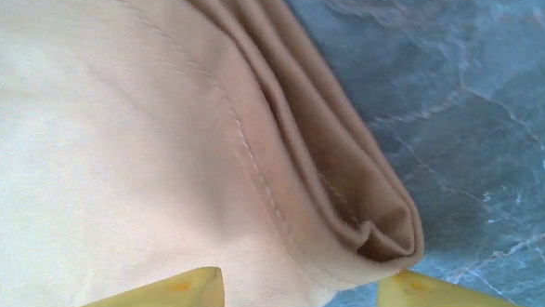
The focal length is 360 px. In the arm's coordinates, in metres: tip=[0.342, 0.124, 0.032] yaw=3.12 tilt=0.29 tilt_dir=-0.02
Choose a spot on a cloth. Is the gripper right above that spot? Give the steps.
Cloth: pixel (180, 133)
Going straight down, the gripper lands at: (308, 263)
Gap right in the picture ≈ -0.036 m
Gap up in the picture ≈ 0.033 m
Picture right, in the arm's axes = (cos(yaw), sin(yaw)) = (cos(3.12), sin(3.12)) = (-1.000, 0.022)
Picture up, in the arm's axes = (-sin(yaw), cos(yaw)) = (-0.022, -1.000)
Move = gap right × picture right + gap up × picture up = -0.036 × (-1.000, 0.022) + 0.033 × (-0.022, -1.000) = (0.035, -0.034) m
Target = tip + move = (0.342, 0.124) + (0.035, -0.034) = (0.377, 0.090) m
Length of the move = √(0.035² + (-0.034)²) = 0.049 m
Lined up (within 0.02 m)? 0.049 ≥ 0.02, so no
